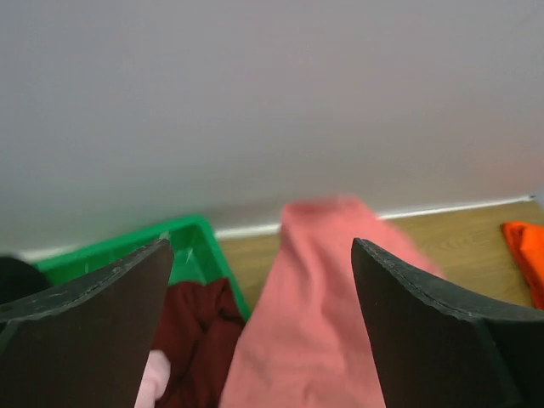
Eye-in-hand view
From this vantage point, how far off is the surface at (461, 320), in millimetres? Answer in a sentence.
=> Along the camera's viewing axis, the surface at (461, 320) is 63 mm out.
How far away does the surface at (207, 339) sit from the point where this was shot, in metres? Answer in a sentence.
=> The surface at (207, 339) appears at a camera distance of 0.289 m.
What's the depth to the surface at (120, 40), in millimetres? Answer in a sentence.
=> From where the picture was taken, the surface at (120, 40) is about 180 mm away.
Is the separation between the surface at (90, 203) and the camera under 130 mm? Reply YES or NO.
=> NO
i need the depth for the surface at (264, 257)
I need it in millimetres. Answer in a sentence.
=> Looking through the camera, the surface at (264, 257) is about 440 mm away.
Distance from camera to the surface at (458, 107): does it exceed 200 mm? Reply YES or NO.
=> YES
